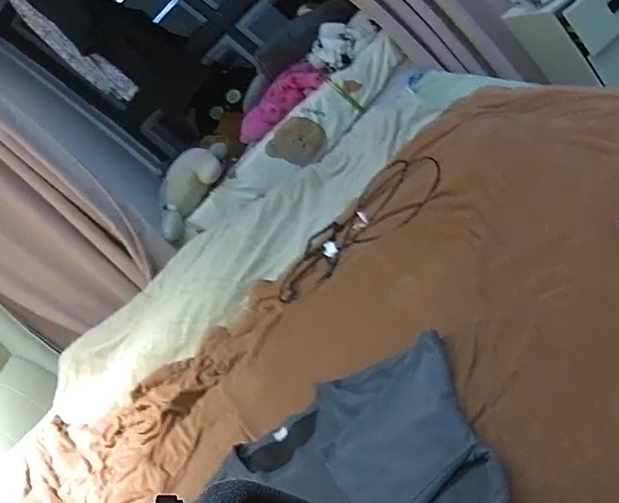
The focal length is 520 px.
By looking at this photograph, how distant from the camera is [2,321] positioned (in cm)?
185.8

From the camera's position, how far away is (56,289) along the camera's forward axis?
1857 millimetres

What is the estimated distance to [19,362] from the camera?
1836 mm

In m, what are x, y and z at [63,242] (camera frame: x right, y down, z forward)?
(-0.845, -0.056, 1.772)

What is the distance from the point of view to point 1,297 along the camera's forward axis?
1859 millimetres

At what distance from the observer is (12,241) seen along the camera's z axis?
178.6 centimetres

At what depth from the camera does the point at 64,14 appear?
1853mm

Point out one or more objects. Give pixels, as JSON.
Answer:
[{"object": "orange bed", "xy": [582, 487]}]

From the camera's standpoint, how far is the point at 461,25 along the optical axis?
1.529 meters

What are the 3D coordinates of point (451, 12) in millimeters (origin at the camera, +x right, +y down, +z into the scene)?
(451, -739, 1512)

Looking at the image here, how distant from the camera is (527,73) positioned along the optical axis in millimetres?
1556

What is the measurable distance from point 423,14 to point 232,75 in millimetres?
831
